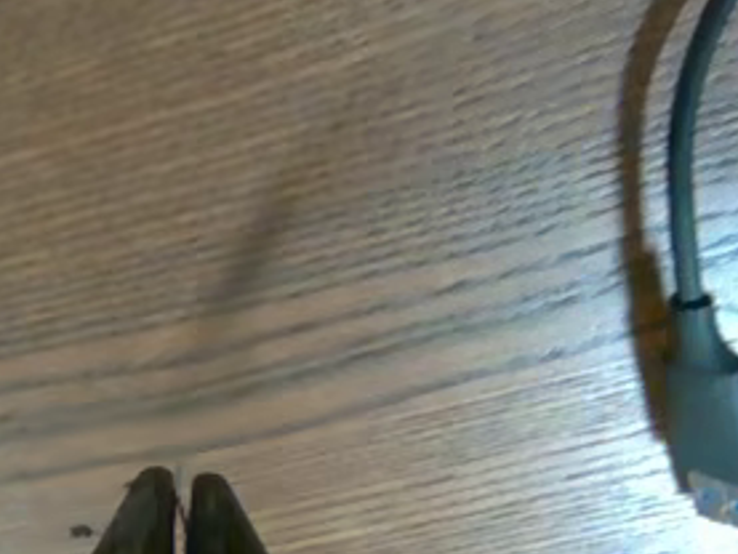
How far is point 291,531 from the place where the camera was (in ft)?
0.612

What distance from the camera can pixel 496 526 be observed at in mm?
190

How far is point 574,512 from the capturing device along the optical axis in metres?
0.190

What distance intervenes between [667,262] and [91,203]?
10.6 cm

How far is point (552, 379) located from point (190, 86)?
0.089 meters

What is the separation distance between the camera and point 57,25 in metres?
0.144

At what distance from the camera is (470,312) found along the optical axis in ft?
0.564

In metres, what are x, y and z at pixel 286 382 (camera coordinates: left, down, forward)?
(0.017, 0.021, 0.174)

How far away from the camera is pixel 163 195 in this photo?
6.20 inches

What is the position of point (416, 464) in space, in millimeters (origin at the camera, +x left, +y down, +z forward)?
(-8, 37, 183)

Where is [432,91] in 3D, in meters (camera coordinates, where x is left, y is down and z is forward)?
(-0.011, -0.033, 0.156)

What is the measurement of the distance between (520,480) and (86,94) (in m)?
0.114

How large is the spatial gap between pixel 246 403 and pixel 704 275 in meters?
0.088

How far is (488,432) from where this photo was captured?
0.596 ft

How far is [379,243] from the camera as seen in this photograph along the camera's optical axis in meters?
0.165

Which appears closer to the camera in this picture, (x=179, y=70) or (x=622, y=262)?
(x=179, y=70)

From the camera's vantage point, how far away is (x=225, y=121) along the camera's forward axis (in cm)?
15.4

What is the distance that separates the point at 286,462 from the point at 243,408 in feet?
0.048

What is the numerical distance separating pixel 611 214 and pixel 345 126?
51 mm

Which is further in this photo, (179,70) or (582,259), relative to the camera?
(582,259)
